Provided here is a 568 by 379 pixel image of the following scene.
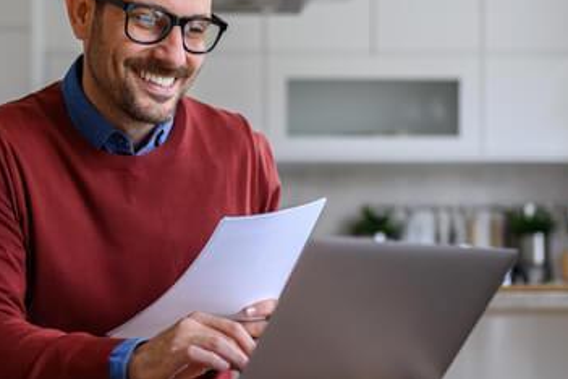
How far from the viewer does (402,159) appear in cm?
573

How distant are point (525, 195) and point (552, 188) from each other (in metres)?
0.13

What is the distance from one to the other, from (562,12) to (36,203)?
440 centimetres

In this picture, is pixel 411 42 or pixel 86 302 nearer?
pixel 86 302

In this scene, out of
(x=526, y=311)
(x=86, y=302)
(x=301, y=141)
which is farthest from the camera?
(x=301, y=141)

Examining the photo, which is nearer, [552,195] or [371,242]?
[371,242]

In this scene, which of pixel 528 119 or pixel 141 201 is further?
pixel 528 119

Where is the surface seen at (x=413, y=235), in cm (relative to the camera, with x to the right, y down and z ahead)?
(59, 21, 594)

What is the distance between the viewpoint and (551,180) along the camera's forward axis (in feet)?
20.0

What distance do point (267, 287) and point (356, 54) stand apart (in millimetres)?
4409

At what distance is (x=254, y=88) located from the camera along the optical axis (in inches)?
223

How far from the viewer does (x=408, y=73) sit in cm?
574

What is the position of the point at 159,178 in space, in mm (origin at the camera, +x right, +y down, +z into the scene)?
(-176, -15, 1838)

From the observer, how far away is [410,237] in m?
5.95

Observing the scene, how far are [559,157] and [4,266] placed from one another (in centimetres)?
441

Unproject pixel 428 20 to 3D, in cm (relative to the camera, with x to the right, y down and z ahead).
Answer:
(63, -74, 575)

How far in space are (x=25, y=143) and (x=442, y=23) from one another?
417 cm

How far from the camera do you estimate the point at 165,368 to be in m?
1.28

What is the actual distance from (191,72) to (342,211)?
4.20 metres

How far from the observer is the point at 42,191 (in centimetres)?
175

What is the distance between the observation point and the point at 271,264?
1.35m

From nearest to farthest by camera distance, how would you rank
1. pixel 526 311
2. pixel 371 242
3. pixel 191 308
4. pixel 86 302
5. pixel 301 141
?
pixel 371 242 → pixel 191 308 → pixel 86 302 → pixel 526 311 → pixel 301 141

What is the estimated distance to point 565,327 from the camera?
16.3 ft
